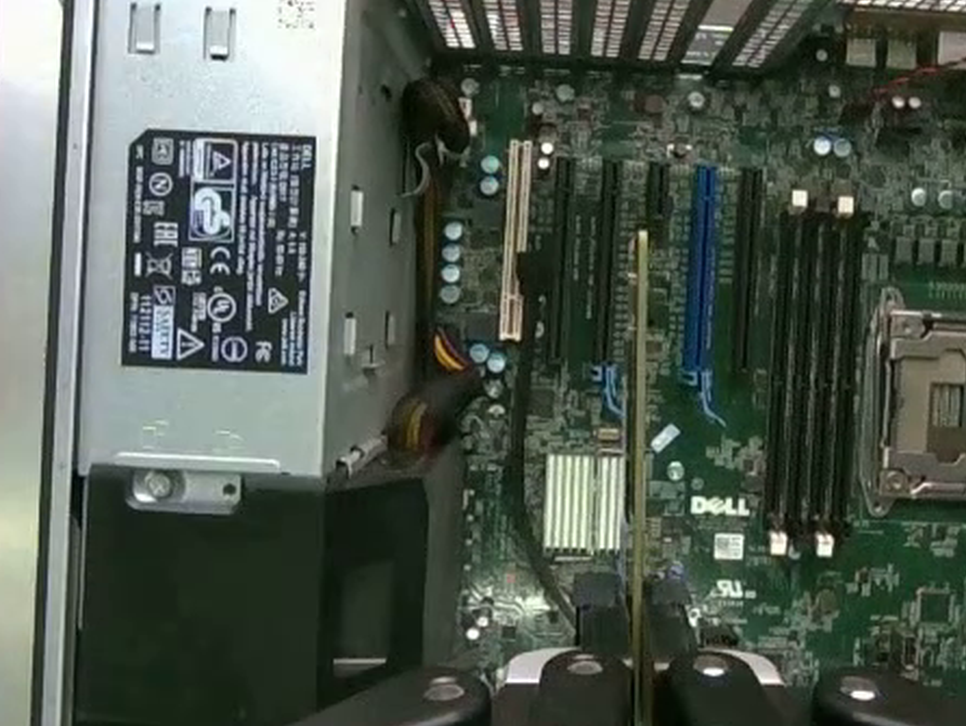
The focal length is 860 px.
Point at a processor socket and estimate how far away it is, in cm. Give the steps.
Pixel: (947, 380)
Edges: (940, 499), (952, 315)
Size in pixels = √((952 − 940)² + (499 − 315)²) = 184 px
Real size ≈ 8.3 cm
Distance = focal length × real size ÷ size in pixels = 860 × 8.3 ÷ 184 = 38.8 cm
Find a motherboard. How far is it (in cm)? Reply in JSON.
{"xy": [899, 252], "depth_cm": 37.9}
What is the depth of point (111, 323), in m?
0.229
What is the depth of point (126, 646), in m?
0.230
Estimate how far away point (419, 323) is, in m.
0.376
